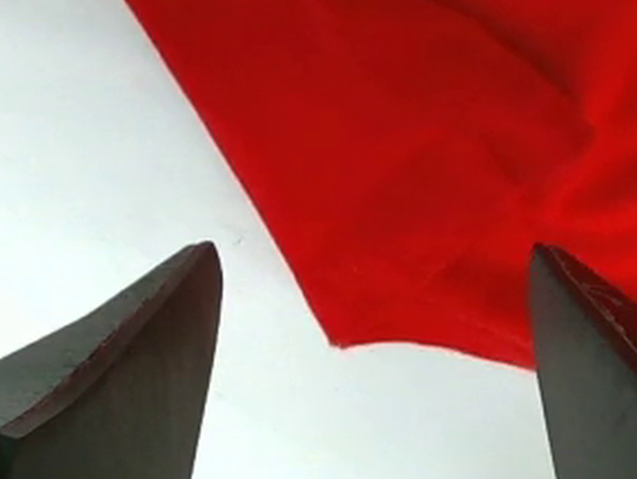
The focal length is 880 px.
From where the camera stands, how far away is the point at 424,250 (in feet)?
0.637

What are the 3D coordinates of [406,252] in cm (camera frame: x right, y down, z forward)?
(2.0, 0.3, 19.7)

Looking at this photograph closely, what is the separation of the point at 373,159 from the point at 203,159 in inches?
1.72

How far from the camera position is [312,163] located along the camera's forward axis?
187 mm

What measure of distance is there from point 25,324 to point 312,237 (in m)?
0.139

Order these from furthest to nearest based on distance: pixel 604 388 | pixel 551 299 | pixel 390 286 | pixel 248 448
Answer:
1. pixel 248 448
2. pixel 390 286
3. pixel 551 299
4. pixel 604 388

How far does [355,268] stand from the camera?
208 mm

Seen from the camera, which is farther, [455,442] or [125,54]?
[455,442]

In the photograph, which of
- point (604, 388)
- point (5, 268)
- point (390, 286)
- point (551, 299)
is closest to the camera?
point (604, 388)

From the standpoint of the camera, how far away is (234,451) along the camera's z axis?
0.337m

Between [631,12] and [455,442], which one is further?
[455,442]

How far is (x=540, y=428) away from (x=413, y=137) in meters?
0.123

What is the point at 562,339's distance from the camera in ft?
0.396

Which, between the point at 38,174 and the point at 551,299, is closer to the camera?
the point at 551,299

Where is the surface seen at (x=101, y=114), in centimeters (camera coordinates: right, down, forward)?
(-4.9, -2.8, 20.0)

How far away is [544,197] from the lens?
0.171 metres

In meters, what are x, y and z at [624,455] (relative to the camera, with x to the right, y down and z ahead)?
(0.032, 0.022, 0.091)

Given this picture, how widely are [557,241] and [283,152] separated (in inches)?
2.38

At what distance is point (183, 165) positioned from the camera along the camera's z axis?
205 millimetres

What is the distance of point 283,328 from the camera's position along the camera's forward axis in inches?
9.91

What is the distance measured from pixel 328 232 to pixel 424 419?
0.094m

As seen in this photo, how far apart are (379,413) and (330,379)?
0.021 metres

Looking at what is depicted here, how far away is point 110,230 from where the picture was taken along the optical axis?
0.779 ft
